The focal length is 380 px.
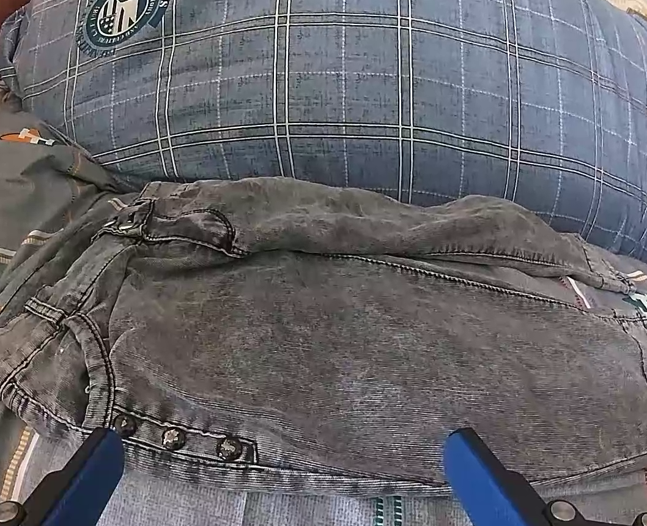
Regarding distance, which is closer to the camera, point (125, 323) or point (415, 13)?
point (125, 323)

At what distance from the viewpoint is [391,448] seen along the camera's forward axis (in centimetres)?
17.8

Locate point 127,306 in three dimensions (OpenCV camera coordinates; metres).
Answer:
(-0.130, 0.026, 0.224)

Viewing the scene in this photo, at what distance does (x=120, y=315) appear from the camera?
0.217m

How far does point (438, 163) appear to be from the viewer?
50.3 centimetres

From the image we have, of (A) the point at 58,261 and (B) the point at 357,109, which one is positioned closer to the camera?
(A) the point at 58,261

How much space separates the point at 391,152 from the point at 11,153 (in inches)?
19.55

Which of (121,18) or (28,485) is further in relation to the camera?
(121,18)

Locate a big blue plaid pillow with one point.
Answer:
[346,68]

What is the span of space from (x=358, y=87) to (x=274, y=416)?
0.416m

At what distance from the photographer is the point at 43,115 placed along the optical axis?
0.411 m

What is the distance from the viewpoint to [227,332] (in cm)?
23.2

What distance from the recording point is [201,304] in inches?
9.75

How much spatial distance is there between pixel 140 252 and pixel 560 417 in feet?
1.089

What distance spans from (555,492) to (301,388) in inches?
6.84

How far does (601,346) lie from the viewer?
267 millimetres

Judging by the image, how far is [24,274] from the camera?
267mm

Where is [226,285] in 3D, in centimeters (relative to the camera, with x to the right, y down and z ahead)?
(-7.1, 1.6, 27.1)
